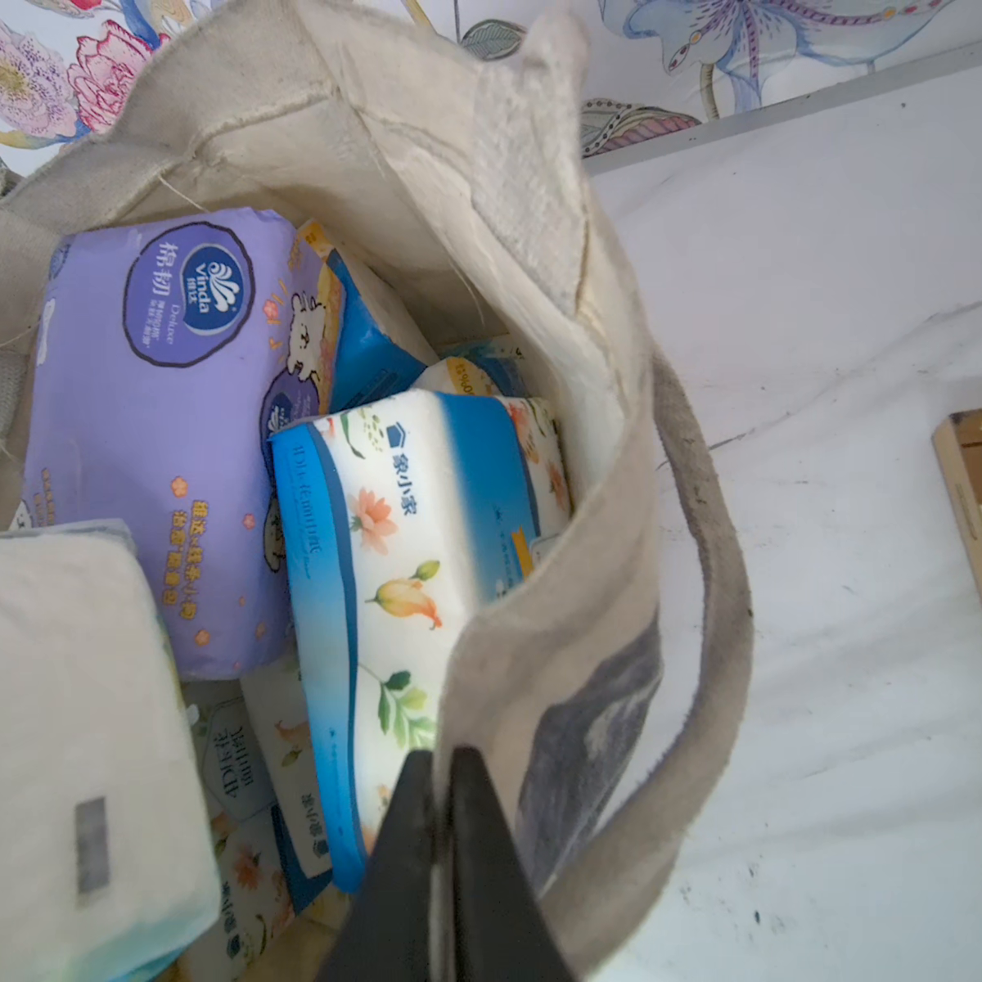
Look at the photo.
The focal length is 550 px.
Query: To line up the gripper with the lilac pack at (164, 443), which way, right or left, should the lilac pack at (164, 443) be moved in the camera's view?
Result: Right.
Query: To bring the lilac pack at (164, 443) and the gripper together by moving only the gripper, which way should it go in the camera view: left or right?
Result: Left.
